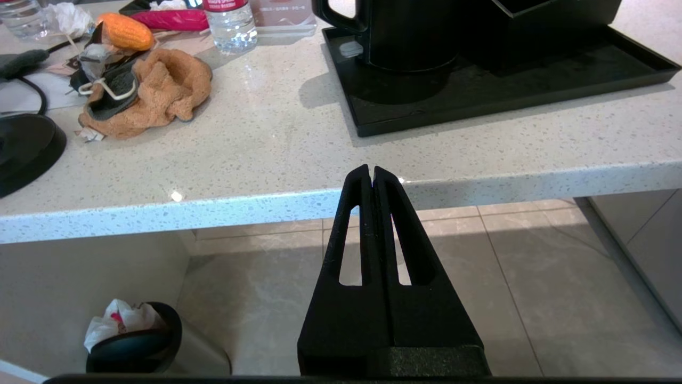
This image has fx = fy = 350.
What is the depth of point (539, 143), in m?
0.329
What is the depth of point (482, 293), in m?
1.114
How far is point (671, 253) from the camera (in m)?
0.951
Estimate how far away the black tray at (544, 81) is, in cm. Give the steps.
Real size ≈ 36.1 cm
Endpoints: (340, 82), (667, 81)
Size in the image = √((667 - 340)² + (82 - 81)²) = 327 px
Distance = focal length · real size / size in the image = 350 · 36.1 / 327 = 38.6 cm
